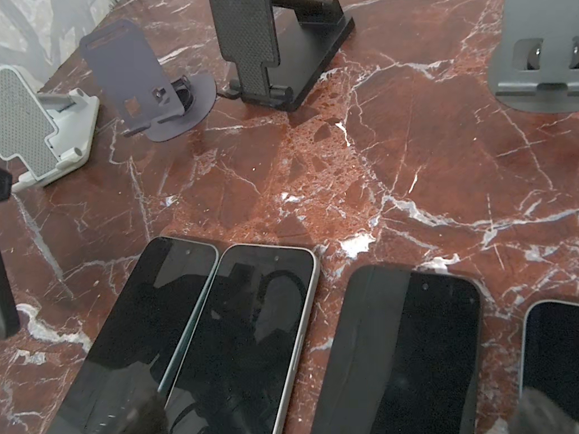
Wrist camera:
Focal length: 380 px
Need to align with the grey stand seen at column 560, row 58: what's my horizontal and vertical correction? (in inches) 5.0 to the right and 2.2 up
Relative to the gripper, how far over to the left or right is the phone stand seen at column 160, row 107? (in inches) 6.0 to the left
Along the approach direction, how far is the grey stand seen at column 560, row 58 past the fingertips? (in inches) Leave out the unit. 6.1
How far does the arm still need to advance before the fingertips are even with the phone stand seen at column 160, row 107? (in inches) Leave out the unit. 10.9
